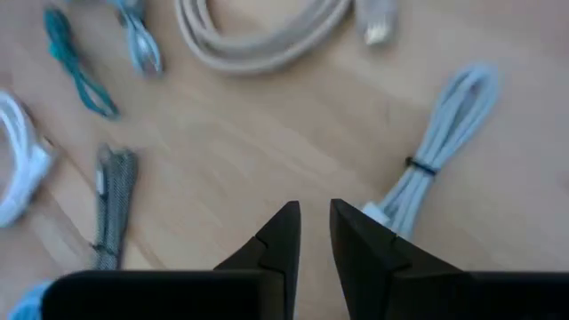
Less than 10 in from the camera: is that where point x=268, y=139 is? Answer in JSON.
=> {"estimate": true}
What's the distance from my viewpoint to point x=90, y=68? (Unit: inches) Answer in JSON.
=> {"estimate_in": 10.6}
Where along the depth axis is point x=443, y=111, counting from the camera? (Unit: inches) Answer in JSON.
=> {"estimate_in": 5.5}
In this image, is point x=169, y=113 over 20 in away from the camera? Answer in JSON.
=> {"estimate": false}
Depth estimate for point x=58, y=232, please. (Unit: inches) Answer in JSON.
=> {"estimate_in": 11.0}
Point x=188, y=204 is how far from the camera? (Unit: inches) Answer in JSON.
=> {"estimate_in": 8.4}
